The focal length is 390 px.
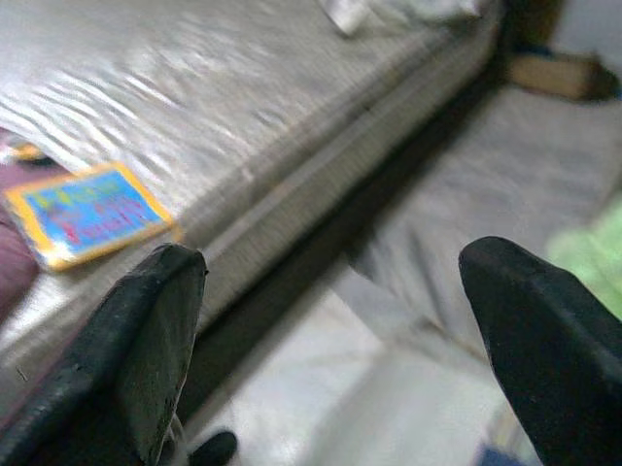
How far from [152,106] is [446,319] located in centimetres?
75.1

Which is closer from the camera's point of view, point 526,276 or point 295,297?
point 526,276

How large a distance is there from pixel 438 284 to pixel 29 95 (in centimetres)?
96.9

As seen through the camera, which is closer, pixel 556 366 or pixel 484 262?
pixel 556 366

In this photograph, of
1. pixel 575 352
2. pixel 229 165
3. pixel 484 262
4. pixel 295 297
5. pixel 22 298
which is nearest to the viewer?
pixel 575 352

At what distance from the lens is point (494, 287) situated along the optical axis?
86 mm

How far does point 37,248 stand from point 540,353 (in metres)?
0.582

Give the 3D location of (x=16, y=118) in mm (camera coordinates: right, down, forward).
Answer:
(-560, -208, 744)

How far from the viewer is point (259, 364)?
842 millimetres

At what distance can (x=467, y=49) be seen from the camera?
1.013 metres

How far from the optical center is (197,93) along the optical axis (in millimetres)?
771

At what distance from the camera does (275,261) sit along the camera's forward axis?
0.776 meters

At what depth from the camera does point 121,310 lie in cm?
6.6

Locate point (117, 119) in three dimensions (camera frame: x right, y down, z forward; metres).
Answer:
(-0.357, -0.200, 0.721)

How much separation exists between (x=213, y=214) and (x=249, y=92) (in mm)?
296

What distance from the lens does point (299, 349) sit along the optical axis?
2.807 ft

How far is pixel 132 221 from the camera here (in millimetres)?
540

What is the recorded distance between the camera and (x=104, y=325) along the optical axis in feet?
0.207

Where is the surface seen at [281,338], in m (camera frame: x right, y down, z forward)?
(-0.067, 0.244, 0.873)

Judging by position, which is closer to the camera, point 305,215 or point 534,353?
point 534,353

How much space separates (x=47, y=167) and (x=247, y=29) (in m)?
0.583

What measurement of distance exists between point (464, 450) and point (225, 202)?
62.4 cm

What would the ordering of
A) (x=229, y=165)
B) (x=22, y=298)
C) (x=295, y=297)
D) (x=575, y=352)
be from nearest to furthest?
(x=575, y=352) → (x=22, y=298) → (x=229, y=165) → (x=295, y=297)
